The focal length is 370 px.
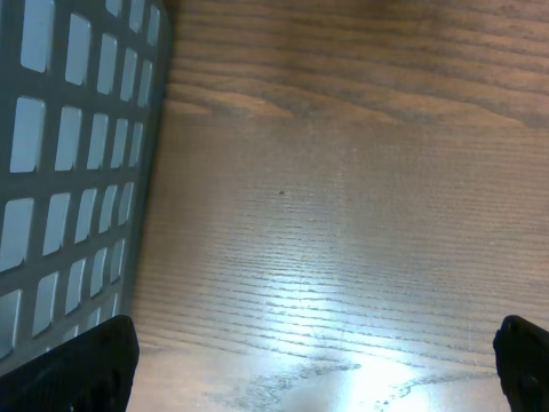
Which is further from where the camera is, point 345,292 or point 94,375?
point 345,292

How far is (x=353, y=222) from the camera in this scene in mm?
266

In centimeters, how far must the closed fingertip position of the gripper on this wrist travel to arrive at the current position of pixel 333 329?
19.4

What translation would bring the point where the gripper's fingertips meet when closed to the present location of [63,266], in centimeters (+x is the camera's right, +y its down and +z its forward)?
(-10.7, -0.6, 8.9)

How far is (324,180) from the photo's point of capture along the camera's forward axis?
266 millimetres

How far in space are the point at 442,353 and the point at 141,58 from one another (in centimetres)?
28.5

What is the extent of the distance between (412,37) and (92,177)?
0.217 metres

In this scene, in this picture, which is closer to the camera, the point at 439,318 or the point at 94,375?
the point at 94,375

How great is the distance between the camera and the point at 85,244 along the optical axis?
201 millimetres

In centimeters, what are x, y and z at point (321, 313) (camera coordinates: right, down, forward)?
(3.6, 8.0, 27.6)

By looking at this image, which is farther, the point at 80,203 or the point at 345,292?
the point at 345,292

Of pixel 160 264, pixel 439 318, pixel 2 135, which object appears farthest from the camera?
pixel 160 264

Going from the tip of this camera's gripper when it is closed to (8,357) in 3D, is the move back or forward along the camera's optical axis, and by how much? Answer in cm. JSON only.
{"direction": "forward", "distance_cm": 6.2}

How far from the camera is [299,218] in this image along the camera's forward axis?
0.892ft

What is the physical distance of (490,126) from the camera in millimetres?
243

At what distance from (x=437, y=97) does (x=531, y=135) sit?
7.0 cm

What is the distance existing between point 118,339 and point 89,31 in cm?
13.8

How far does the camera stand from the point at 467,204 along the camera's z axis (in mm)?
251

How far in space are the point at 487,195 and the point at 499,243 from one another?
0.036 m

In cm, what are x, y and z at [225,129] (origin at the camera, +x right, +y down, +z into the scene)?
(-3.4, -5.5, 27.4)

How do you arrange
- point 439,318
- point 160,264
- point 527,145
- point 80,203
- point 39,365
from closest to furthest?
point 39,365, point 80,203, point 527,145, point 439,318, point 160,264

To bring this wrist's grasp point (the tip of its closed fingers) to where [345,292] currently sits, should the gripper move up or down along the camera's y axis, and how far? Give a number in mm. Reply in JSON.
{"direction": "down", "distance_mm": 30}

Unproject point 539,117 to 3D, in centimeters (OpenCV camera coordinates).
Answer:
(18.2, -6.1, 23.7)

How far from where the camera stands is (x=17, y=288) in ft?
0.505

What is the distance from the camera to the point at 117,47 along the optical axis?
0.638 feet

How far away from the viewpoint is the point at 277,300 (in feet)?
0.922

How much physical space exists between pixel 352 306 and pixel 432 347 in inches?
2.66
